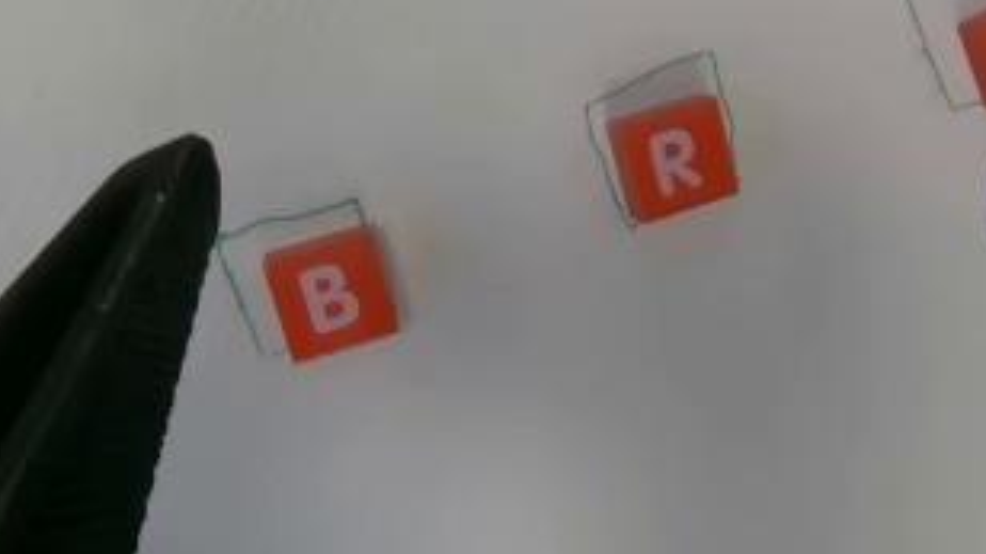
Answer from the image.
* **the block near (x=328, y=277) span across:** 3.0 cm
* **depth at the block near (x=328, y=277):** 27.3 cm
